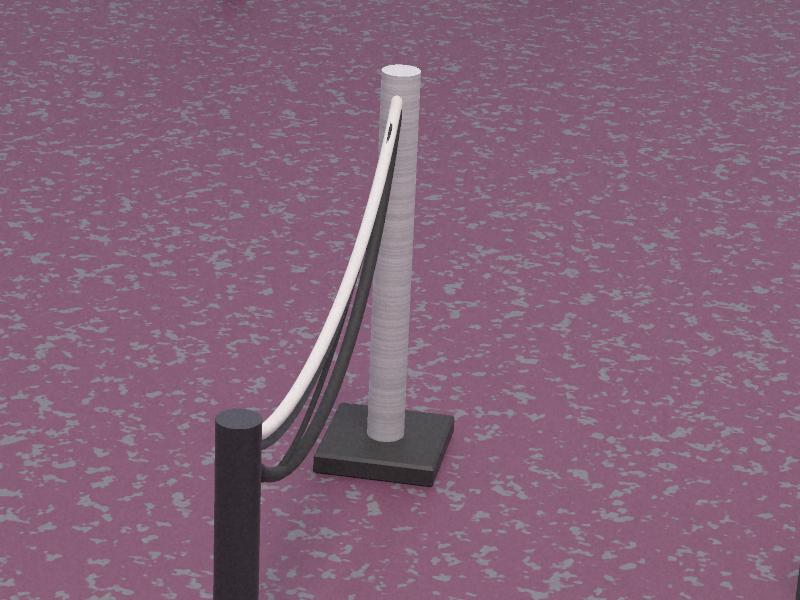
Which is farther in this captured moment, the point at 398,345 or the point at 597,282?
the point at 597,282

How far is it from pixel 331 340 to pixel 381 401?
0.225 meters

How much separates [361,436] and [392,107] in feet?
0.768

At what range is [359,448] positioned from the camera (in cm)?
153.9

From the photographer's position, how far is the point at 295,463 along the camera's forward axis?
1.244 meters

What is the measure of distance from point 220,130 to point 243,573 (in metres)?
1.069

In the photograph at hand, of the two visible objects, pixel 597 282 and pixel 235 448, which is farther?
pixel 597 282

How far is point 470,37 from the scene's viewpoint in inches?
97.05

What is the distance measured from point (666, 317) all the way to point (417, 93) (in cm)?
41.4

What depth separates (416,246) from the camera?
191.3 cm

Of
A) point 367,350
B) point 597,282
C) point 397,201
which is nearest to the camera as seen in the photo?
point 397,201

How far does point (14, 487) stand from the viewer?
1501 mm

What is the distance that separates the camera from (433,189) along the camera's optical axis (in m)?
2.038

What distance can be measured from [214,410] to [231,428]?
517 millimetres

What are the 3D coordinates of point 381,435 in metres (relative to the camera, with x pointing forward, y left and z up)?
(1.548, 0.012, -0.089)

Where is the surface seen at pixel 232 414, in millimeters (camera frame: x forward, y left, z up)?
(1115, 80, -54)

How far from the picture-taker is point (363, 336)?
1.742 metres

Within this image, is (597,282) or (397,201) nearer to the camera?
(397,201)

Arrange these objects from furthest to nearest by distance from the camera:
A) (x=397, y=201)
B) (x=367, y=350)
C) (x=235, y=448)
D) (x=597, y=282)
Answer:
(x=597, y=282) → (x=367, y=350) → (x=397, y=201) → (x=235, y=448)

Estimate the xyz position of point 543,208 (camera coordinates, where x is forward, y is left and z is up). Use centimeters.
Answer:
(200.6, -12.3, 7.8)

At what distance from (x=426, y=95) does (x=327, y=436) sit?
784mm

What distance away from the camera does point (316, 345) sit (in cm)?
129.3

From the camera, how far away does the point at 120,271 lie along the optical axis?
6.031ft
